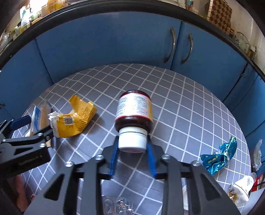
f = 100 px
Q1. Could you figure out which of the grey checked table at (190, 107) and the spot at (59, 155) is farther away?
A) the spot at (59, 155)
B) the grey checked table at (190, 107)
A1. B) the grey checked table at (190, 107)

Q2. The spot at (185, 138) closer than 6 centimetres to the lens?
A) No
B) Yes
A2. A) No

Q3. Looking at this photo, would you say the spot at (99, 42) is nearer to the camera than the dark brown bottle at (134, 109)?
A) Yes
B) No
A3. B) No

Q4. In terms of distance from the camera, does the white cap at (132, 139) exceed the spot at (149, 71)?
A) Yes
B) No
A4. B) No

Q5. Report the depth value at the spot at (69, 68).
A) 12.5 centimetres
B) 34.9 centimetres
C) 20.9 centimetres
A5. C) 20.9 centimetres

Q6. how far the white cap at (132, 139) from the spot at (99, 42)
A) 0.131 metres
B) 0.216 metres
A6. B) 0.216 metres

